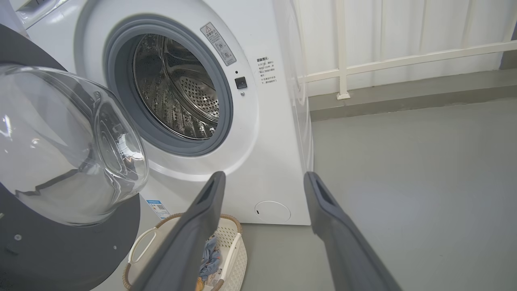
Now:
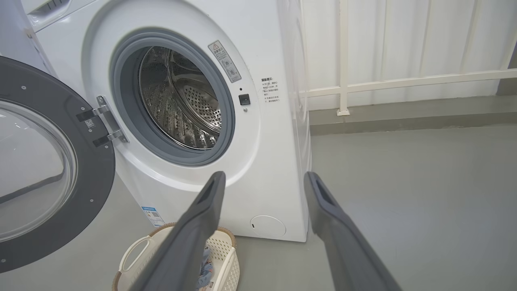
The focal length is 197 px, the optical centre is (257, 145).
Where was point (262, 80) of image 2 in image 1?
[258, 60]
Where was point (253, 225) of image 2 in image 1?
[257, 211]
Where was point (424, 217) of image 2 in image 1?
[429, 194]
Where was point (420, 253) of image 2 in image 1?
[426, 230]
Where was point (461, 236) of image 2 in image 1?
[467, 211]
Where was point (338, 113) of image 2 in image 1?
[338, 97]
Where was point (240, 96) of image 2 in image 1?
[236, 79]
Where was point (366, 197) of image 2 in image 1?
[369, 178]
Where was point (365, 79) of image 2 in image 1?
[365, 61]
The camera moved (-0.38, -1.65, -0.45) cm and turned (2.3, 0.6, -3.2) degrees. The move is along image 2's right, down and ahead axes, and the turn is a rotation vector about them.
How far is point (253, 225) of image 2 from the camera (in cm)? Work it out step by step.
Match in image 1: (257, 211)
Lens distortion: small
Without the rotation = (257, 211) rotated by (-2.3, -0.6, 3.2) degrees = (251, 220)
Parallax in y = 220 - 225 = -5 px, too small to triangulate
Depth ≈ 56.6 cm
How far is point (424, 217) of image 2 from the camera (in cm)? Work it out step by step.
Match in image 1: (429, 194)
Lens distortion: too large to triangulate
Depth ≈ 56.8 cm
